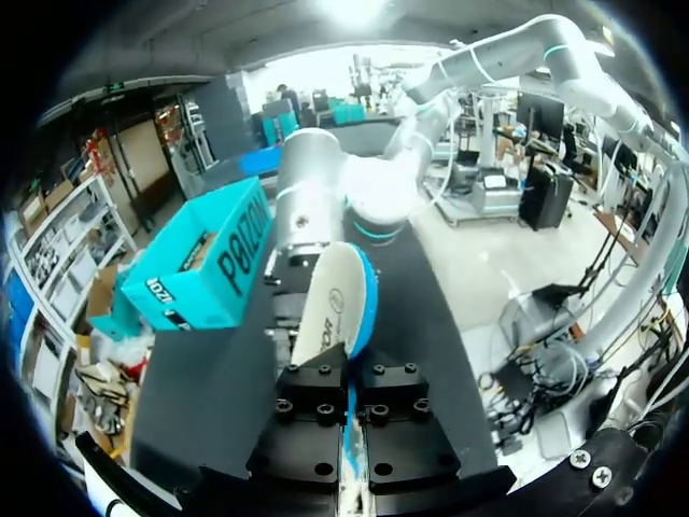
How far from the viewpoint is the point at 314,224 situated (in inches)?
10.91

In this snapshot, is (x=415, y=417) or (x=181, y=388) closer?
(x=415, y=417)

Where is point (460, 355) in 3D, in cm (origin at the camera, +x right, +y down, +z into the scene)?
(17.3, 14.4, 31.0)

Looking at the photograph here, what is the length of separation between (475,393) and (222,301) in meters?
0.45

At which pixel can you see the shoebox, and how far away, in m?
(206, 259), 0.331 m

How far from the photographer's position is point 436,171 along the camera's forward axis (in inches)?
100.47

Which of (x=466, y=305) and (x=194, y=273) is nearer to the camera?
(x=194, y=273)

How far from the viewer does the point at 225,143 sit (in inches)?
52.03

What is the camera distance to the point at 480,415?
0.764 feet

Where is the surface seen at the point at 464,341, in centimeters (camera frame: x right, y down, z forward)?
(55.1, 37.3, 95.8)

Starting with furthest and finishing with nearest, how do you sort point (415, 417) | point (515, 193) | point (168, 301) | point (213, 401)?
point (515, 193) → point (168, 301) → point (213, 401) → point (415, 417)

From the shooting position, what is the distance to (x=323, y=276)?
0.14 m

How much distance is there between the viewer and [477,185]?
1.59 metres

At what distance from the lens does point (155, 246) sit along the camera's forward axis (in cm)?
45.0

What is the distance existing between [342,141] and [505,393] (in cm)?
175.3

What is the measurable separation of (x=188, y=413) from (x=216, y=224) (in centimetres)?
59.0

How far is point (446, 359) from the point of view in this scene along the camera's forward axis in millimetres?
310

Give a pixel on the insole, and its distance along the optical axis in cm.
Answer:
(335, 302), 12.3 cm

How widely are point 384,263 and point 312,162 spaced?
266 millimetres
